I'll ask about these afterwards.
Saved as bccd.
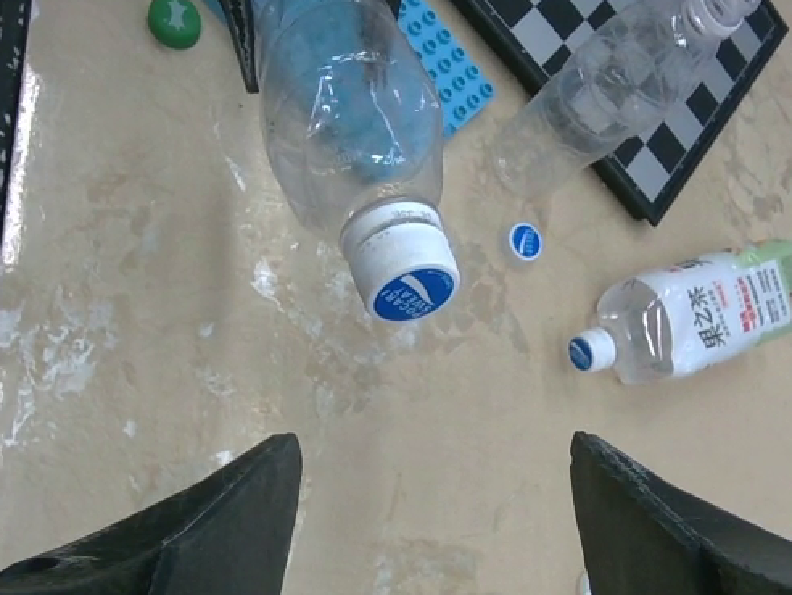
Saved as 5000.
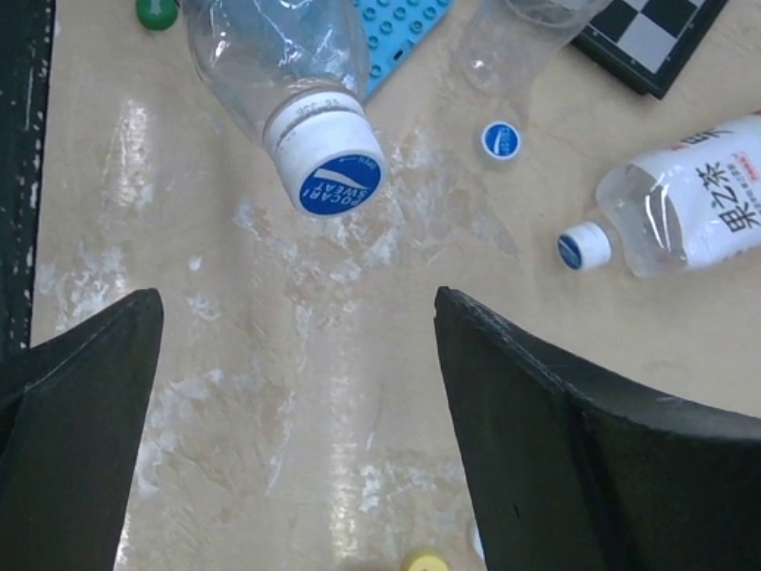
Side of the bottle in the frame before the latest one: right.
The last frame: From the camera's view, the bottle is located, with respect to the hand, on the right.
